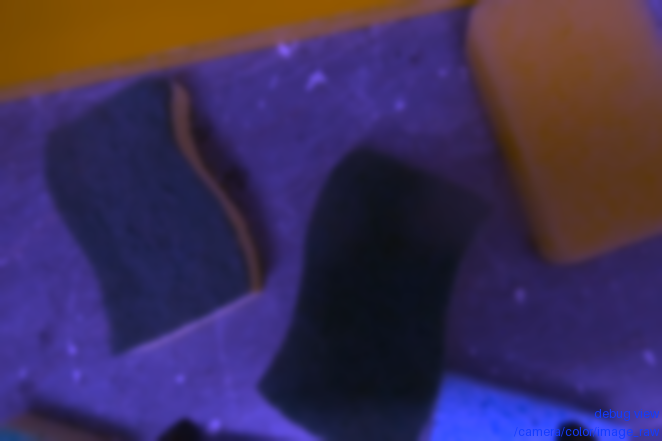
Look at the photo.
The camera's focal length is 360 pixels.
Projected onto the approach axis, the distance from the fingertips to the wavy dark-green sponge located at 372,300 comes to 6.3 cm.
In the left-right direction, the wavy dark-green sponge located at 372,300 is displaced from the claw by 0.6 cm to the left.
